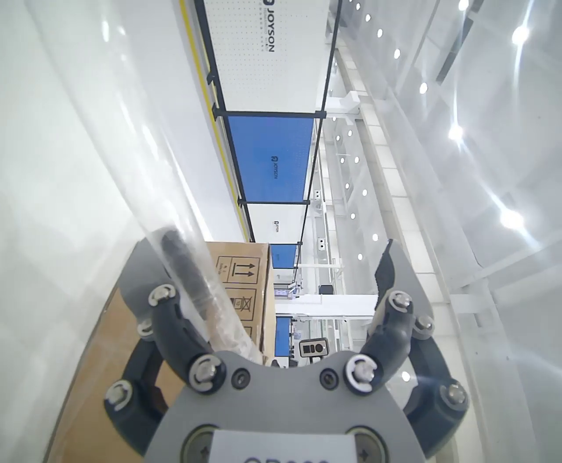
[request] Which is further into the scene, pixel (x=297, y=11) or pixel (x=478, y=188)?
[A] pixel (x=478, y=188)
[B] pixel (x=297, y=11)
[reply] [A] pixel (x=478, y=188)
[request] How far is pixel (x=177, y=128) from me, looking through this camera?
[A] 1.49 m
[B] 0.81 m
[reply] [A] 1.49 m
[request] Work out how far pixel (x=252, y=25) is from the camera's viewpoint.
[A] 1.57 m
[B] 2.59 m
[C] 0.95 m
[reply] [A] 1.57 m
[request] In this picture, how far from the camera is pixel (x=196, y=200)?
[A] 1.86 m
[B] 3.21 m
[C] 1.08 m
[reply] [A] 1.86 m
[request] Next, the distance between pixel (x=177, y=128) and pixel (x=196, y=200).
[A] 2.17 m
[B] 1.41 m
[C] 0.60 m
[D] 0.92 m
[reply] [C] 0.60 m
[request] Estimate the distance from the camera to pixel (x=248, y=137).
[A] 7.46 m
[B] 4.29 m
[C] 2.47 m
[D] 12.96 m
[reply] [C] 2.47 m
[request] What's the depth of pixel (x=477, y=193) in this frame?
[A] 13.50 m
[B] 6.22 m
[reply] [B] 6.22 m
[request] Checking: how far is pixel (x=478, y=188) from pixel (x=252, y=25)?
[A] 7.75 m
[B] 3.90 m
[reply] [A] 7.75 m
